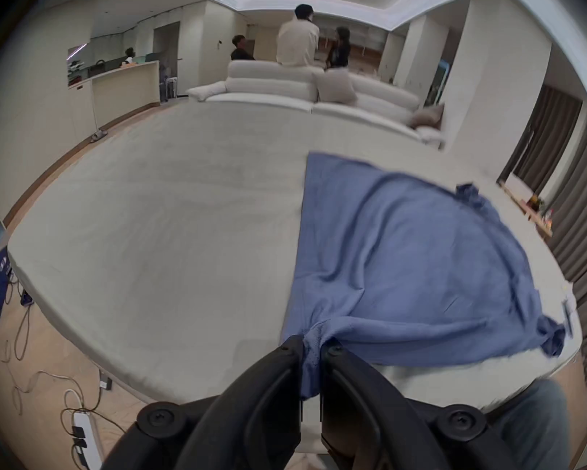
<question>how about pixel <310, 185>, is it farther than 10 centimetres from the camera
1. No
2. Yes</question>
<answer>2</answer>
